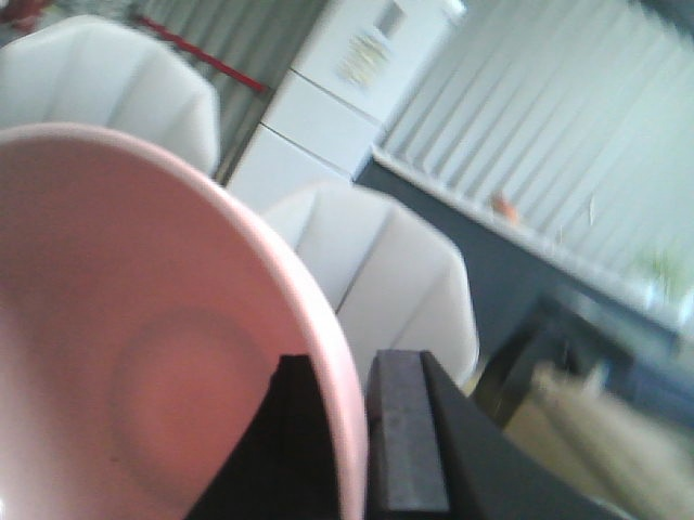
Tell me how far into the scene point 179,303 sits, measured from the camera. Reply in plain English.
Measured from the camera, point 179,303 is 5.8 inches away.
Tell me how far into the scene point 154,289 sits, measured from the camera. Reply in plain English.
Measured from the camera, point 154,289 is 5.7 inches away.
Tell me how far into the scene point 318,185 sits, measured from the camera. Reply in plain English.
Measured from the camera, point 318,185 is 39.4 inches away.
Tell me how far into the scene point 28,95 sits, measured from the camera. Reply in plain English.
Measured from the camera, point 28,95 is 46.7 inches away.
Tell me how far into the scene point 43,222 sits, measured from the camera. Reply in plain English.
Measured from the camera, point 43,222 is 5.1 inches away.
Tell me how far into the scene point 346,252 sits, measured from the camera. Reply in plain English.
Measured from the camera, point 346,252 is 39.6 inches away.
